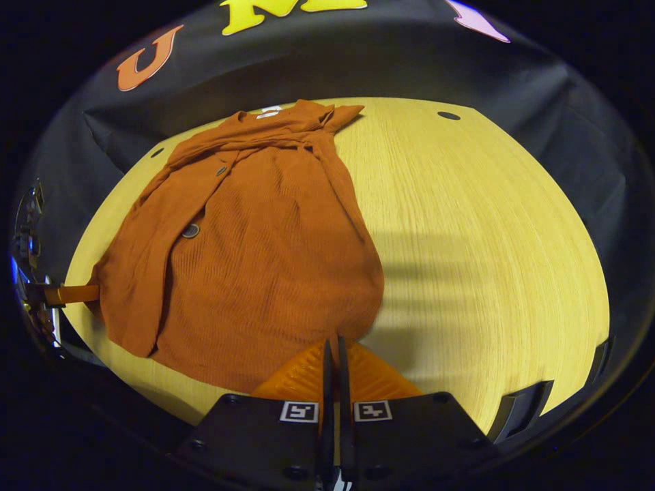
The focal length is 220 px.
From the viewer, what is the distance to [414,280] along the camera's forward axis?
159 millimetres

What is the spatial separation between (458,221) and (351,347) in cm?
16.6

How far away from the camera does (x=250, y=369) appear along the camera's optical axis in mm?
127

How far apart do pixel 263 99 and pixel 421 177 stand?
0.551 m

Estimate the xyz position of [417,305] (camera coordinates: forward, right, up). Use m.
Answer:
(0.147, 0.068, -0.051)

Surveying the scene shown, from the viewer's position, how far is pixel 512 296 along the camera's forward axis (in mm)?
132

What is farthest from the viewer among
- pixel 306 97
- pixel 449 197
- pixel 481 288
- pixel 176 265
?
pixel 306 97

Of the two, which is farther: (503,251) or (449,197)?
(449,197)

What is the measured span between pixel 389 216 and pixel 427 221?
38 millimetres

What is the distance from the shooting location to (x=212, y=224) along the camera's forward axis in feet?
0.686

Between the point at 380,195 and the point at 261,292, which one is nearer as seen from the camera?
the point at 261,292

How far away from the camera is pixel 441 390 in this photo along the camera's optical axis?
0.337 feet

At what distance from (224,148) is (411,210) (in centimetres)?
33.2

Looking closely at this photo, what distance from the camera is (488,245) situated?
0.165 metres

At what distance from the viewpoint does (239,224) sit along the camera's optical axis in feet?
0.679

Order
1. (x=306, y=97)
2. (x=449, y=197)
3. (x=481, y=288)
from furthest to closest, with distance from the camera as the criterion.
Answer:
(x=306, y=97) → (x=449, y=197) → (x=481, y=288)

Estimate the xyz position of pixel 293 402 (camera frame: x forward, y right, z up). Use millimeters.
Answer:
(65, -15, -72)

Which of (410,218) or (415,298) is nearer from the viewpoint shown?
(415,298)

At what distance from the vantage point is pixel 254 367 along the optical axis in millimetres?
128

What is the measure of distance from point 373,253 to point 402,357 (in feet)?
0.312

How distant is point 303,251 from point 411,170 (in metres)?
0.178

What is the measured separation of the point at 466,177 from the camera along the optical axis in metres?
0.224

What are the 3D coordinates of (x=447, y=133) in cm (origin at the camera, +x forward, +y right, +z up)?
(30.1, 21.6, 23.6)
